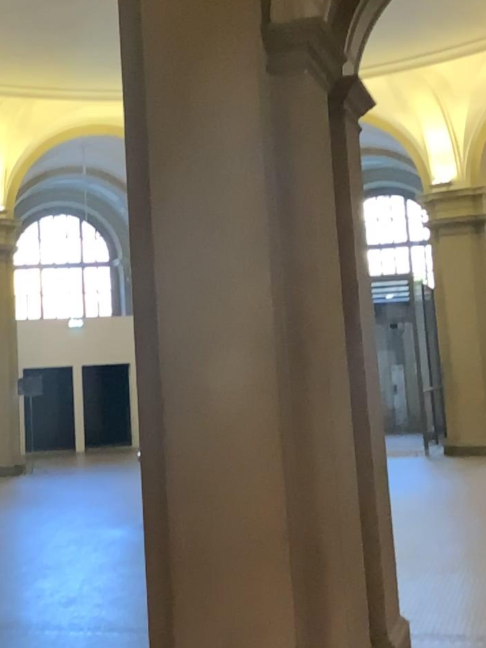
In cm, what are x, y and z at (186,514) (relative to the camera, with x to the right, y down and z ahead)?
(-25, 81, 486)

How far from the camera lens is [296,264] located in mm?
4869

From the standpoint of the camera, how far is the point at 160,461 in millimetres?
4897

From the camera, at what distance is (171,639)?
484 cm

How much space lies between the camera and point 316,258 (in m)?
4.90

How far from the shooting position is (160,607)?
4.85 meters

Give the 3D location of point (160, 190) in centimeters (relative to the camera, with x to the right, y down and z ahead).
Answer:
(-37, -59, 492)

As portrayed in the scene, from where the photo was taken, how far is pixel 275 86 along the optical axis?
16.0 ft

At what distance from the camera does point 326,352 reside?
195 inches

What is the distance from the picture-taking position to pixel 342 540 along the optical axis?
497cm

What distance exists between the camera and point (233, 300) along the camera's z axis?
484cm

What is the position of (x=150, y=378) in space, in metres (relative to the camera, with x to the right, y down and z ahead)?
(-0.41, 0.24, 4.91)
